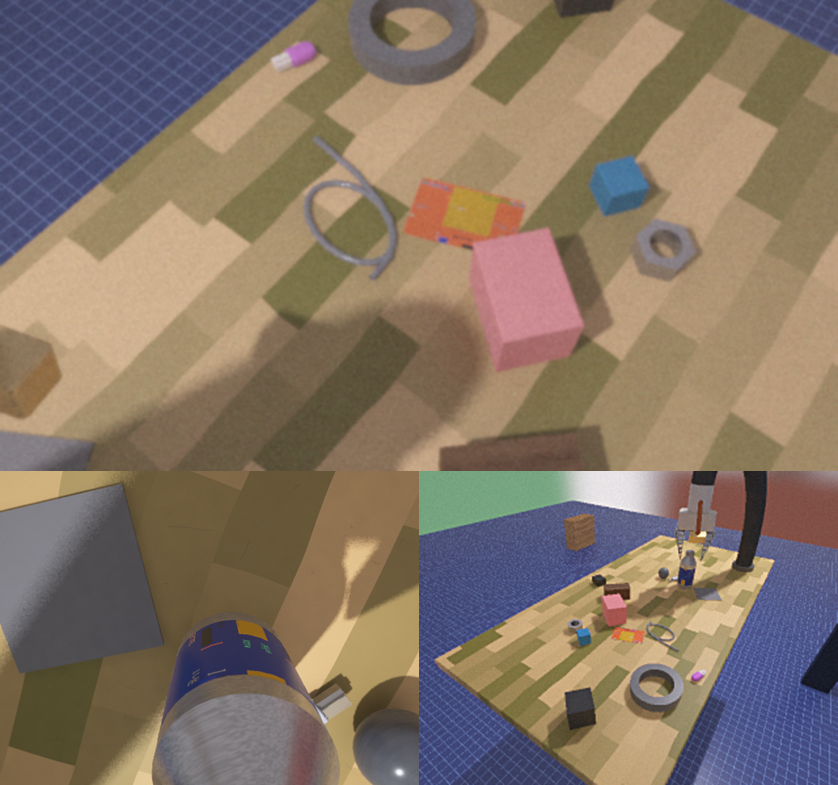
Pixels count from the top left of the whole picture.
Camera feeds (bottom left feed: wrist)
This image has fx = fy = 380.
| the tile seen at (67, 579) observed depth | 19cm |
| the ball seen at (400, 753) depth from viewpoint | 18cm |
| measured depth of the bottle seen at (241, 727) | 10cm |
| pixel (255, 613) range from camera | 20cm |
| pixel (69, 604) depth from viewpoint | 19cm |
